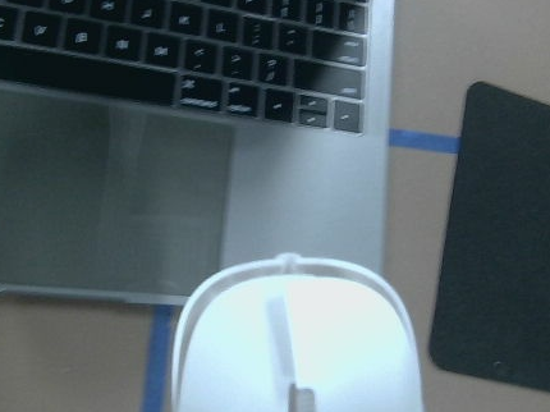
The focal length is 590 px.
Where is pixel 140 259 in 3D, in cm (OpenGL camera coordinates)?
(-6.2, -2.4, -27.3)

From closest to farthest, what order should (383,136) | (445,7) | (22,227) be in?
1. (22,227)
2. (383,136)
3. (445,7)

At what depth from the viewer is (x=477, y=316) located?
0.33m

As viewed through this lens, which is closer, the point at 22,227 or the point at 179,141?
the point at 22,227

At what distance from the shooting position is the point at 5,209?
25.9 centimetres

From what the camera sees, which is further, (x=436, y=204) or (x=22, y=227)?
(x=436, y=204)

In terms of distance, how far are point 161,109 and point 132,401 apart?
0.444ft

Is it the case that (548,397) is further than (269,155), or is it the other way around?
(548,397)

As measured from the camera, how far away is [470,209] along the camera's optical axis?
335mm

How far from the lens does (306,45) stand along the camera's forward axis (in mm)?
310

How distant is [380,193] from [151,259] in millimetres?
124

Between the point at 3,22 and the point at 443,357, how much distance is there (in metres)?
0.27

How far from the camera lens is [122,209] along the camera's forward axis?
0.895ft

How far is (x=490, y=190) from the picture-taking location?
0.34 meters

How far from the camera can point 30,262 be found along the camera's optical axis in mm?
260

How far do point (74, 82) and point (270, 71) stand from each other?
3.80 inches

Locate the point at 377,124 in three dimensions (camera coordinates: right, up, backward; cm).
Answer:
(5.5, 4.4, -31.9)

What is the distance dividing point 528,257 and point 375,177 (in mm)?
103

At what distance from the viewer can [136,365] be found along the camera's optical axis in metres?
0.27

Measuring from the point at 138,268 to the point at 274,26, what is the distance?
141 mm

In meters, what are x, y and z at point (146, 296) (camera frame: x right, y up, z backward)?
(-0.059, -0.041, -0.273)

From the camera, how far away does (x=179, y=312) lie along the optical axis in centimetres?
28.0

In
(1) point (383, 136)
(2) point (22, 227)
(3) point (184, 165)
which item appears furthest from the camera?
(1) point (383, 136)
